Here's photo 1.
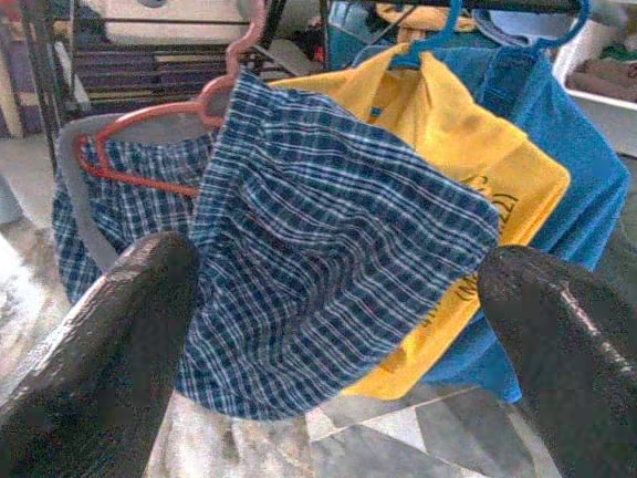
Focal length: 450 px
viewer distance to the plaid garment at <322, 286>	37.6cm.
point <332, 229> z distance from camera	33.5cm.
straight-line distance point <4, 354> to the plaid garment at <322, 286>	90.6cm.
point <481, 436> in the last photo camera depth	95.2cm.
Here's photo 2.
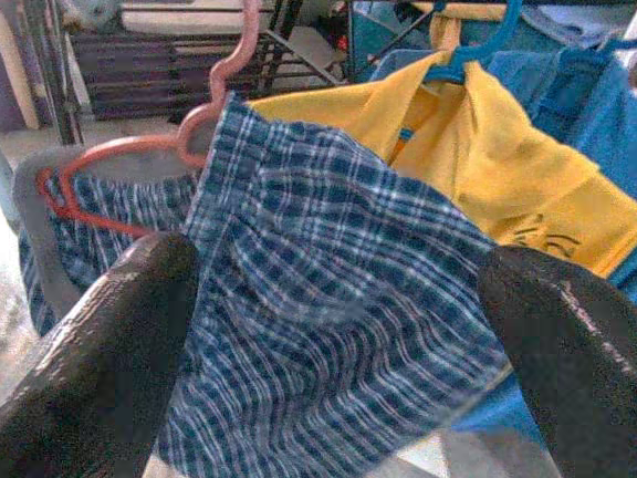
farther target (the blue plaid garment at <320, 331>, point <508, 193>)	Point <508, 193>.
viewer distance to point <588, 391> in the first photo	6.7cm.
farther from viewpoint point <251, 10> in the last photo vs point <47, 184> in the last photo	Point <47, 184> in the last photo.
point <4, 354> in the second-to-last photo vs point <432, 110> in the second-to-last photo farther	Point <4, 354> in the second-to-last photo.
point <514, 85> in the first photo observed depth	52.3cm.
